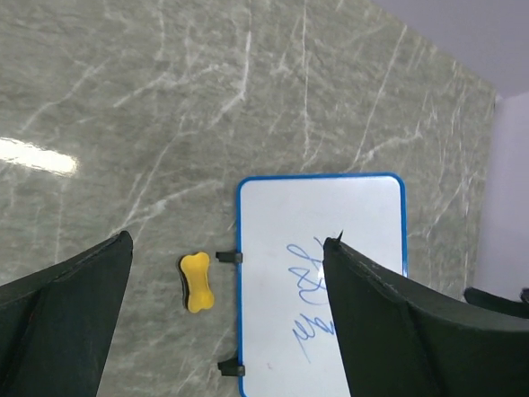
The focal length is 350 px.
Estimate depth: the yellow eraser. Answer in cm.
The estimated depth of the yellow eraser from the camera is 44 centimetres.
what is distance of the whiteboard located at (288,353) to the camera
Answer in cm.
The camera depth at the whiteboard is 45 centimetres.
Please say if the yellow eraser is on the left or right of the tool.
To reach the yellow eraser, the hand has to go left.
Give the horizontal offset in the image from the fingertips to the whiteboard. Answer in cm.
The sideways correction needed to align the end effector with the whiteboard is 7 centimetres to the right.
